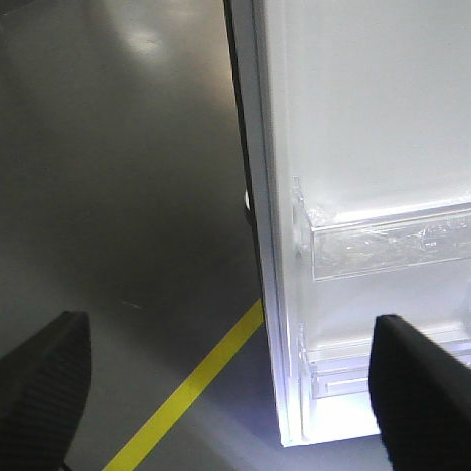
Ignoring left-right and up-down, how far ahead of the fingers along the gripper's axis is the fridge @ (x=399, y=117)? 394 mm.
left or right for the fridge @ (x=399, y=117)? Right.
